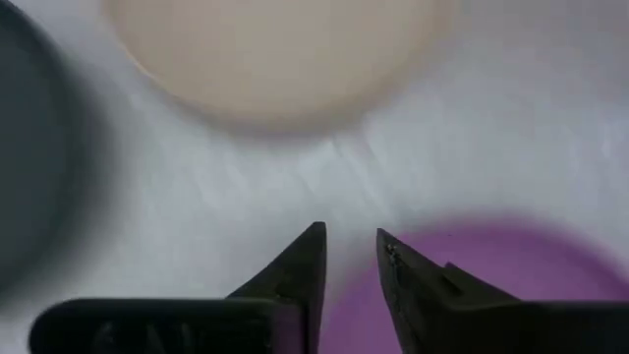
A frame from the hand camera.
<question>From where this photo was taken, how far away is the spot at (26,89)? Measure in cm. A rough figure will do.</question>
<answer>17 cm</answer>
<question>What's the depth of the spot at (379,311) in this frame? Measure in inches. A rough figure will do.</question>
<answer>7 in</answer>
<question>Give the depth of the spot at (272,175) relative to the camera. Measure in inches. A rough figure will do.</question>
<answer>7 in</answer>
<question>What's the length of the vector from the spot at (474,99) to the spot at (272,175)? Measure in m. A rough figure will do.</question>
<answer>0.13 m</answer>
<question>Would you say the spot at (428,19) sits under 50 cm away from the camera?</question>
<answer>yes</answer>
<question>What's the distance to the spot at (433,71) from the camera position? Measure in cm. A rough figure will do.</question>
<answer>19 cm</answer>
